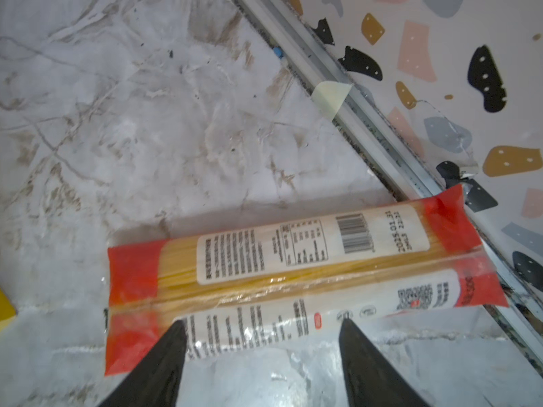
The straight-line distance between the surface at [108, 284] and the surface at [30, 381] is 10 cm.
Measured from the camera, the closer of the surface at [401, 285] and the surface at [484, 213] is the surface at [401, 285].
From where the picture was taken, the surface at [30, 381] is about 18 cm away.
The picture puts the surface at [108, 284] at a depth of 19 cm.
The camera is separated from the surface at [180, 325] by 9 cm.
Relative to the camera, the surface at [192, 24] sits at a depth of 20 cm.
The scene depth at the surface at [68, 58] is 20 cm.
